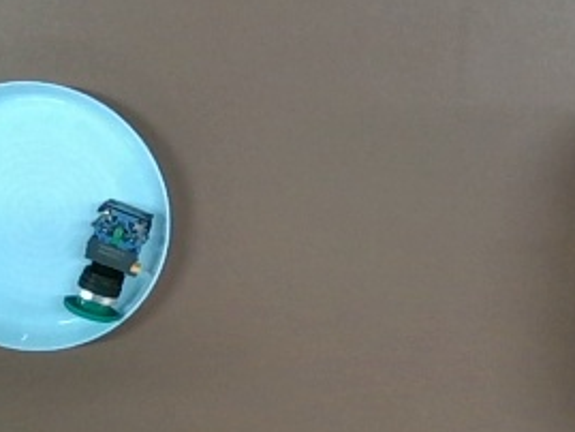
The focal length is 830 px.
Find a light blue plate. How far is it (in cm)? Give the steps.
Location: (3, 180)
Opposite edges: (30, 82), (30, 349)
Size in the image = 349 - 82 = 267 px
Physical size ≈ 18.4 cm
Depth = focal length * physical size / size in the image = 830 * 18.4 / 267 = 57.2 cm
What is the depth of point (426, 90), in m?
0.57
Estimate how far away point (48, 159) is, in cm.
56.7
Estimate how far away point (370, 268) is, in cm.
59.1
